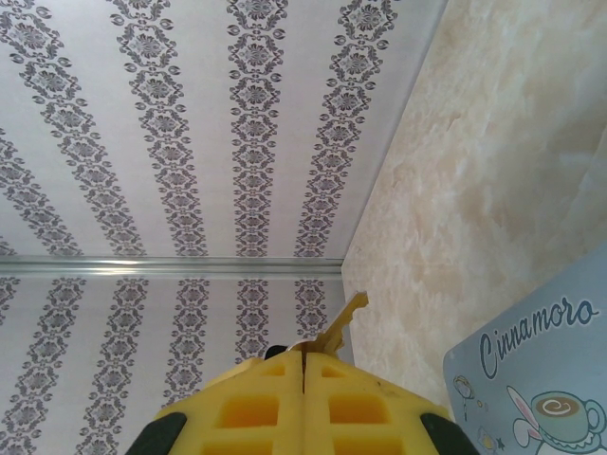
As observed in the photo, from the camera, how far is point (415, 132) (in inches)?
18.65

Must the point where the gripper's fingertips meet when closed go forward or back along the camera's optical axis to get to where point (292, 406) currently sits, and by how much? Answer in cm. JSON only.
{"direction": "back", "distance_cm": 2.7}

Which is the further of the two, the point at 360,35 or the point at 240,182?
the point at 240,182

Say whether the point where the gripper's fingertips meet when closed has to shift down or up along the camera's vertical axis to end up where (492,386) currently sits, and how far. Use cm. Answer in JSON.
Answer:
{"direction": "down", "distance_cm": 4.7}

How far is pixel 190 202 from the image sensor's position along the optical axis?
2.331 ft

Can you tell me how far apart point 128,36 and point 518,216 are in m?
0.47

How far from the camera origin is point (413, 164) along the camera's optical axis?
0.48 m

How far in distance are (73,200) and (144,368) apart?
0.35m

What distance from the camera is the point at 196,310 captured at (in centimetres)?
82.0

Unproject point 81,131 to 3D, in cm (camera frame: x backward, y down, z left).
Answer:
(-56.2, -15.2, 33.8)

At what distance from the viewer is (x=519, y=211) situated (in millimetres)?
286

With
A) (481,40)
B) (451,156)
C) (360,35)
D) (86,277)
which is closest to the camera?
(481,40)

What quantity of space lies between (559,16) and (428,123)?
19.0 cm

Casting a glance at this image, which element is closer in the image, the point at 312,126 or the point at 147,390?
the point at 312,126

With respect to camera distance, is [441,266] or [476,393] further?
[441,266]

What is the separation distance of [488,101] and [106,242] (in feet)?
2.50

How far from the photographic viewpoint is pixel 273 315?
0.84 metres

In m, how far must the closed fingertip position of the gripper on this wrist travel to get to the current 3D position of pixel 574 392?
0.12

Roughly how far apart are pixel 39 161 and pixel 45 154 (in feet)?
0.07

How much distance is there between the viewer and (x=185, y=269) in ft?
2.82

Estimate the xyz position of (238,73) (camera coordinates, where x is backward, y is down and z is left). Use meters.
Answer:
(-0.501, -0.213, 0.088)

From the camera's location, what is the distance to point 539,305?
16.5cm

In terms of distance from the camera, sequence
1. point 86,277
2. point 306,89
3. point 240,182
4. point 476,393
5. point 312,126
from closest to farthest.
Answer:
1. point 476,393
2. point 306,89
3. point 312,126
4. point 240,182
5. point 86,277

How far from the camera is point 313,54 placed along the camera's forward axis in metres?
0.48

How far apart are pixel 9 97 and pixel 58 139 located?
3.19 inches

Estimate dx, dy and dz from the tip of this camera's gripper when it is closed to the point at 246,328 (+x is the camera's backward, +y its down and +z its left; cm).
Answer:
(-71.8, 17.6, 12.6)

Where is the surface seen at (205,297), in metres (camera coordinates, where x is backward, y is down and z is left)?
(-0.841, 0.148, 0.222)
